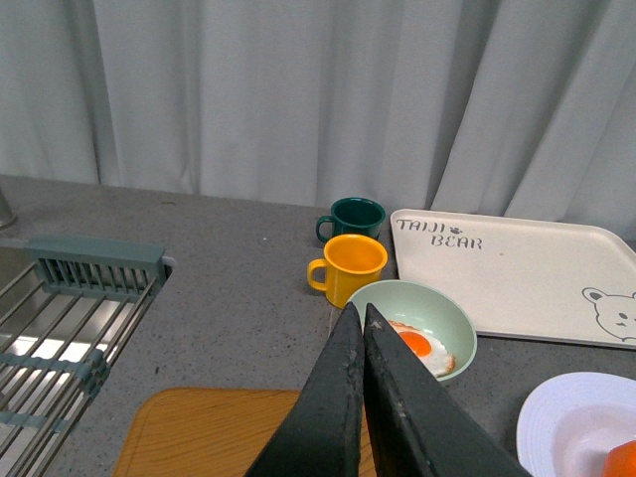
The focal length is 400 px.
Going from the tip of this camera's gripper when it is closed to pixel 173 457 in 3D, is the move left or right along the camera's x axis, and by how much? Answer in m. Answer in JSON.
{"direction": "left", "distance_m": 0.124}

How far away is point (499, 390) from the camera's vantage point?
405mm

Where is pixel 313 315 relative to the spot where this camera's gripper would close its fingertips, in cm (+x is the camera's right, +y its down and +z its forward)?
(-1.5, 6.5, 36.6)

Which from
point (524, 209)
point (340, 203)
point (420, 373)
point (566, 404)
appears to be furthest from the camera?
point (524, 209)

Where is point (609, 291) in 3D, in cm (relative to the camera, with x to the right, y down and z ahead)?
(41.1, 6.7, 55.3)

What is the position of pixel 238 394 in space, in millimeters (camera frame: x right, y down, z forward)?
(-73, 137, 363)

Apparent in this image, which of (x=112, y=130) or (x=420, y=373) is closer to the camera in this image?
(x=420, y=373)

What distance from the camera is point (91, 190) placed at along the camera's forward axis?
68.9cm

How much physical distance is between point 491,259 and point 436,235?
89mm

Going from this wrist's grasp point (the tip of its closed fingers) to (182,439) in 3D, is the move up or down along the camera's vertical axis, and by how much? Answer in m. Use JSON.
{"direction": "down", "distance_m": 0.142}

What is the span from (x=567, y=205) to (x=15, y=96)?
0.90 metres

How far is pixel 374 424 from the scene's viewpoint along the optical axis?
8.0cm

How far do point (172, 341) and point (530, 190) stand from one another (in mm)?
567

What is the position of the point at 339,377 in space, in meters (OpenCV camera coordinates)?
(0.004, 0.024, 0.071)

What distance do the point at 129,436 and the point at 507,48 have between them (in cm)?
61.5

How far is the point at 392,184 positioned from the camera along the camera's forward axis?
25.36 inches

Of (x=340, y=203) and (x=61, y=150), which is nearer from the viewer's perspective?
(x=340, y=203)

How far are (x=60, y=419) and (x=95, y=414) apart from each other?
61 millimetres

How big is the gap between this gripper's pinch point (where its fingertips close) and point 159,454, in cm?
28.9

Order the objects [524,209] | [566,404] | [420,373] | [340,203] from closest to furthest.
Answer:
[420,373]
[566,404]
[340,203]
[524,209]

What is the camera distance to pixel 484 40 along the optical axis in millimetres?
536

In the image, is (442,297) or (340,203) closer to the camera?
(442,297)

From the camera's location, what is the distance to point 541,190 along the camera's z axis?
62.5cm

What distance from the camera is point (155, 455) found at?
0.31m

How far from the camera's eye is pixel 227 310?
47.0 cm

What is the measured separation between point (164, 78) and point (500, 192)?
1.821 feet

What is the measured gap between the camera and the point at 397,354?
0.08m
